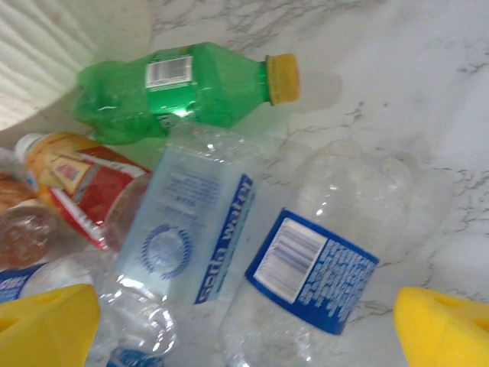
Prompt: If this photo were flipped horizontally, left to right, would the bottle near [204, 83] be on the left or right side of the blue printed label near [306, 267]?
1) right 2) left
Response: 1) right

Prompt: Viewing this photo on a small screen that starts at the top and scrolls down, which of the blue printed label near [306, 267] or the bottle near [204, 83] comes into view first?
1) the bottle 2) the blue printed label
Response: 1) the bottle

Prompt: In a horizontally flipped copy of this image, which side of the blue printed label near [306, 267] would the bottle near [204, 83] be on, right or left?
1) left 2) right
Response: 2) right

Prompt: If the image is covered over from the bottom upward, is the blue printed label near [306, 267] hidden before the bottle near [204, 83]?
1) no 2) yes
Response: 2) yes

